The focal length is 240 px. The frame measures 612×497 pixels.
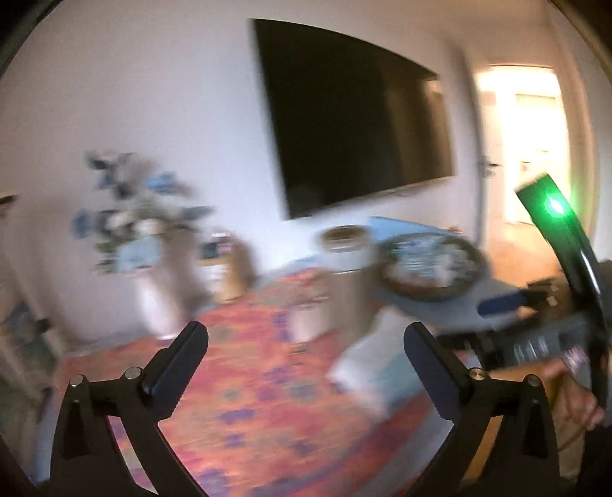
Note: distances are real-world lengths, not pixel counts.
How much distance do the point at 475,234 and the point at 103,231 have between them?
201.5 centimetres

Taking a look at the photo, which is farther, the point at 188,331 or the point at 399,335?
the point at 399,335

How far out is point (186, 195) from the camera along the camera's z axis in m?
0.473

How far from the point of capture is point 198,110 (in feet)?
1.339

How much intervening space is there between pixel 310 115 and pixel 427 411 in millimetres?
609

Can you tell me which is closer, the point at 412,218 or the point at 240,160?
the point at 240,160

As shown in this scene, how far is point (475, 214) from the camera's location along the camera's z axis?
4.378 feet

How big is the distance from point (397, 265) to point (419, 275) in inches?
2.50

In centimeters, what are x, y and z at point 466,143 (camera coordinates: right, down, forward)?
(98.3, -67.5, 105.0)

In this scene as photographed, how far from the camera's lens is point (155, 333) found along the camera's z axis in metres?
0.394

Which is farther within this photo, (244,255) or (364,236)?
(244,255)

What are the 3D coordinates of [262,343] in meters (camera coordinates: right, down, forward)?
(-0.069, 0.151, 0.379)

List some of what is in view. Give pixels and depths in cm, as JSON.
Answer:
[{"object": "dark television", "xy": [355, 118], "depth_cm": 55.5}, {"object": "orange-and-purple patterned tablecloth", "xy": [244, 386], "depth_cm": 30.0}, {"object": "tall beige container", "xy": [352, 297], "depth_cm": 25.4}]

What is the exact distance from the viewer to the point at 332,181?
566 mm

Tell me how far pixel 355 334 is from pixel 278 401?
0.142 m

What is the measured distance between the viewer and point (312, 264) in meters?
0.633

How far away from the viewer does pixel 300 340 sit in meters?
0.376

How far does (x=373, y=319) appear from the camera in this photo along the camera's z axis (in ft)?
0.947
